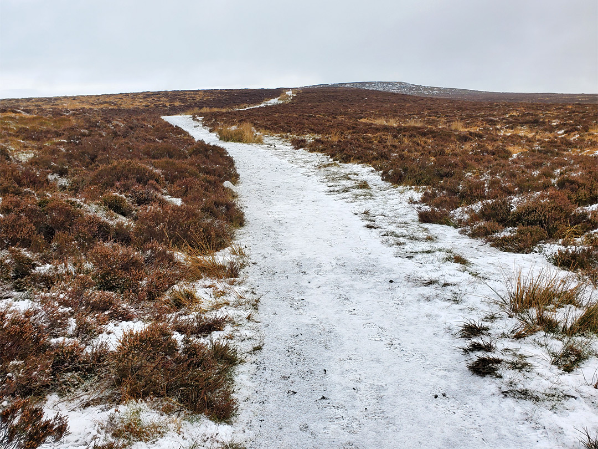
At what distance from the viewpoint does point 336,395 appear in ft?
8.45

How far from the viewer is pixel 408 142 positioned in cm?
1463

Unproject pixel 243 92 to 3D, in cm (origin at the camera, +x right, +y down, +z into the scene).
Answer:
(-1096, -2627, 5731)

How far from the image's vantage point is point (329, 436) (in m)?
2.25

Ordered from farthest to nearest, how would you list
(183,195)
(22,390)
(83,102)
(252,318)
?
(83,102), (183,195), (252,318), (22,390)

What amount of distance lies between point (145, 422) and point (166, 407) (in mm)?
161

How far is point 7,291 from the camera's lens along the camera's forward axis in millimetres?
3156

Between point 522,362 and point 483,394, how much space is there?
50cm

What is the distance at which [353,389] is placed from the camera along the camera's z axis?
2.62 m

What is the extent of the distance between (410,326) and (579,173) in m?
7.94

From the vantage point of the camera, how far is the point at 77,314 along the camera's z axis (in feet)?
9.64

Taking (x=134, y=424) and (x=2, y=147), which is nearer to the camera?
(x=134, y=424)

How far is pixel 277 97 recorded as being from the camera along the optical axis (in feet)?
178

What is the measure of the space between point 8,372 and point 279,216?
5.41m

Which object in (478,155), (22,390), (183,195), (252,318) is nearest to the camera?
(22,390)

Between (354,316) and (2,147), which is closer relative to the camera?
(354,316)

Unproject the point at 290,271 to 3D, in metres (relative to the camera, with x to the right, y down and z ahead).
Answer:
(-0.14, 0.76, 4.62)

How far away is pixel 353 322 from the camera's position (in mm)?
3461

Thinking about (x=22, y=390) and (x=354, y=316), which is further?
(x=354, y=316)

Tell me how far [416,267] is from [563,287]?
1.71m

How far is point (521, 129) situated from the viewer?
60.4 ft

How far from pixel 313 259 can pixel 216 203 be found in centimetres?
341

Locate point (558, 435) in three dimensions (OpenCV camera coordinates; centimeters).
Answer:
(180, 147, 200)
